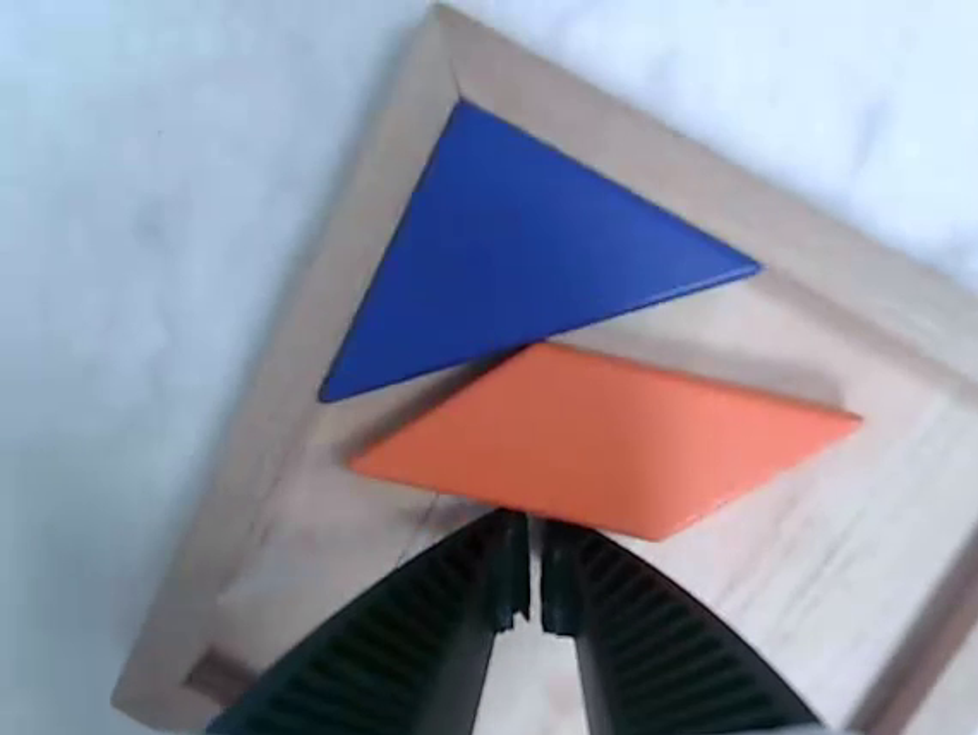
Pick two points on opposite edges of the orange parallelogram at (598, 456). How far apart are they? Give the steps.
Real span: about 2.9 cm
Opposite edges: (584, 524), (621, 358)
Span in pixels = sqrt((621 - 584)^2 + (524 - 358)^2) = 170 px
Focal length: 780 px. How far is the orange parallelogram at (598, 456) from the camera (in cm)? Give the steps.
Depth = focal length * real span / span in pixels = 780 * 2.9 / 170 = 13.3 cm
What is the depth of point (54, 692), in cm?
14.5
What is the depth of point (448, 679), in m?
0.094
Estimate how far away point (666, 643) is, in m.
0.096
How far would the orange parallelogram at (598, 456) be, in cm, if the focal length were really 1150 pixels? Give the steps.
Depth = focal length * real span / span in pixels = 1150 * 2.9 / 170 = 19.6 cm
